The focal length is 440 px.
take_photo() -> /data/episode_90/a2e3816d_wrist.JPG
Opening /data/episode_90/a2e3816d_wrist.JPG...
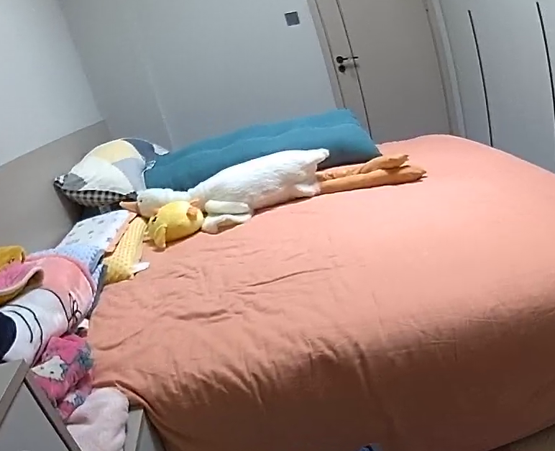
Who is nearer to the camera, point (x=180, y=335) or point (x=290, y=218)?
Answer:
Point (x=180, y=335) is closest.
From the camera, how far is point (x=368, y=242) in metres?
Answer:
Its depth is about 1.21 m.
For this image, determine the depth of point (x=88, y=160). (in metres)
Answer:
About 1.95 m from the camera.
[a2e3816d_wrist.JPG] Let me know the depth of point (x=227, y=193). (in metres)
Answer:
That's 1.63 m.
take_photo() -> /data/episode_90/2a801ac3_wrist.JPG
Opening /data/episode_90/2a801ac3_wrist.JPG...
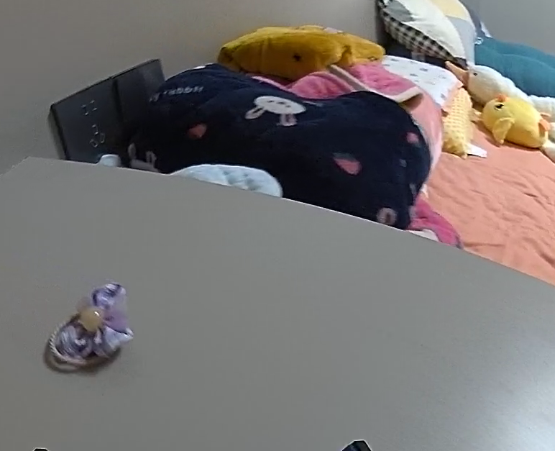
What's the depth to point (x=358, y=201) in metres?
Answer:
About 0.36 m from the camera.
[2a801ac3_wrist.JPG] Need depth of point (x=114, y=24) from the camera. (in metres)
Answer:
It's roughly 0.44 m from the lens.
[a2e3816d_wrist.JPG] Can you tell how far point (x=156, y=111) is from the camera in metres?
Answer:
The depth is 2.85 m.
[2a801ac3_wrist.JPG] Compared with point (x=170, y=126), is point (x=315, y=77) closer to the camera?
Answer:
no
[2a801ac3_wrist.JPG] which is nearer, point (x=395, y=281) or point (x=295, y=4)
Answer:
Point (x=395, y=281) sits closer.
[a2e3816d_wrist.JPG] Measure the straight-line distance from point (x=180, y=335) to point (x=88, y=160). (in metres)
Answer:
Best guess: 1.32 m.
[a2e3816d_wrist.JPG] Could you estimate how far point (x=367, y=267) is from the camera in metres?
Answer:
Approximately 1.09 m.
